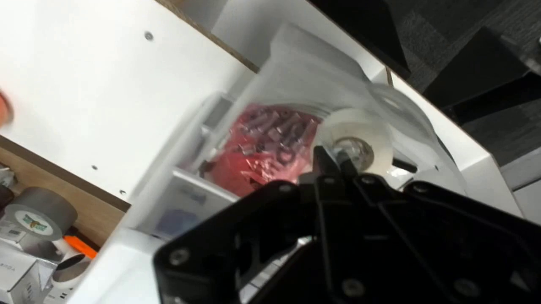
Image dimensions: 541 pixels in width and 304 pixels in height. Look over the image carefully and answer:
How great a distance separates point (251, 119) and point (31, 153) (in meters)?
0.56

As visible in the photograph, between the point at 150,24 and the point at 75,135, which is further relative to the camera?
the point at 75,135

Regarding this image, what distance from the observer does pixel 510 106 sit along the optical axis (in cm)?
82.0

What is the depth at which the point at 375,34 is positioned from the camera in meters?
0.60

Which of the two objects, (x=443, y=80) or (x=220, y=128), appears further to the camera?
(x=443, y=80)

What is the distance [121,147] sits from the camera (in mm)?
378

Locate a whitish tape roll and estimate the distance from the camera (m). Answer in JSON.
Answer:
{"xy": [376, 131], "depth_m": 0.195}

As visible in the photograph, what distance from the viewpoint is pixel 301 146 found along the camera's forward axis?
224 mm

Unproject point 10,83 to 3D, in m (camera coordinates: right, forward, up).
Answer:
(-0.290, 0.344, 0.078)

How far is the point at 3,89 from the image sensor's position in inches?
13.86

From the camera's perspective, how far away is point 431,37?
959mm

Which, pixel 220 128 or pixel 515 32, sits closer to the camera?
pixel 220 128

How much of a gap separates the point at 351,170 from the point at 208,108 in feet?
0.57

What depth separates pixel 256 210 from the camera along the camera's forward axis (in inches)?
4.13

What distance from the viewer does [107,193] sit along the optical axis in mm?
613

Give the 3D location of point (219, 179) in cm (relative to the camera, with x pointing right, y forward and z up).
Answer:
(-4.1, 24.7, -2.1)

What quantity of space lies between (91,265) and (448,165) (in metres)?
0.25

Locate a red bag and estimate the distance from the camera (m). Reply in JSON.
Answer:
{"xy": [258, 156], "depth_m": 0.228}

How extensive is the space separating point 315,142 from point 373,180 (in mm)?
87
